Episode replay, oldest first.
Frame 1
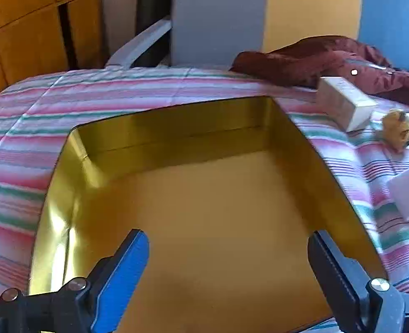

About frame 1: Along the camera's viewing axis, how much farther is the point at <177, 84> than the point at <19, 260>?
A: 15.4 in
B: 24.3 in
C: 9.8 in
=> C
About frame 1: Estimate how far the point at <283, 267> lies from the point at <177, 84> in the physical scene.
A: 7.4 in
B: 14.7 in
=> B
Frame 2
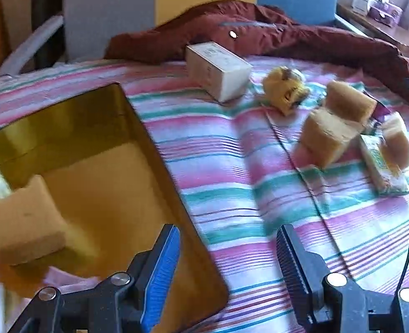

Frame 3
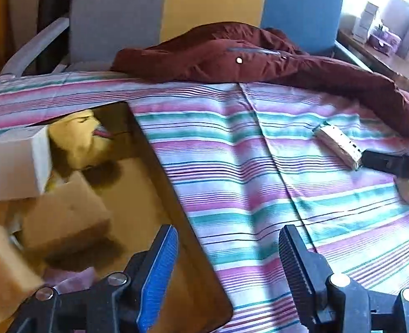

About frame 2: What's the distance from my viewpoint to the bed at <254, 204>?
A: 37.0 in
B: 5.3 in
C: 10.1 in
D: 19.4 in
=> C
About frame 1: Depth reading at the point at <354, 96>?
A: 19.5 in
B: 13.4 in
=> B
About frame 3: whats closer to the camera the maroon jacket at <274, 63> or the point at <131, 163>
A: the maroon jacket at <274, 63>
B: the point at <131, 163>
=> B
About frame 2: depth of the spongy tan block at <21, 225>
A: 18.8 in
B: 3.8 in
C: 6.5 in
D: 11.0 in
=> C
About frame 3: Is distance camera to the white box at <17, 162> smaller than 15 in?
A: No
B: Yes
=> B
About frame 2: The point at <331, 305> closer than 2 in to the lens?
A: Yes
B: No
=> B
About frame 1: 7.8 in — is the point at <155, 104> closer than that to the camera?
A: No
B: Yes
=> A
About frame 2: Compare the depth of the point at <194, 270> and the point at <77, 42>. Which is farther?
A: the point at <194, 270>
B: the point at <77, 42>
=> B
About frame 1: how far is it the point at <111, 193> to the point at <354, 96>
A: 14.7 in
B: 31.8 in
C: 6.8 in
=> A
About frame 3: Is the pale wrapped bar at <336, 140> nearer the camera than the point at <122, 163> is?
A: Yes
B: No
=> B
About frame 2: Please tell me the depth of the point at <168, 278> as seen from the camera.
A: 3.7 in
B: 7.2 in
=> A
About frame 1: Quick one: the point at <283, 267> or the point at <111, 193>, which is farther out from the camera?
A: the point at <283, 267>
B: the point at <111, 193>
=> B
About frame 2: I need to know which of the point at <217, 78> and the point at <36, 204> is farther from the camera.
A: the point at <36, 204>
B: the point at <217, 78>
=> B
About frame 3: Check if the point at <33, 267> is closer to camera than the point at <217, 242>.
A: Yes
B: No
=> A
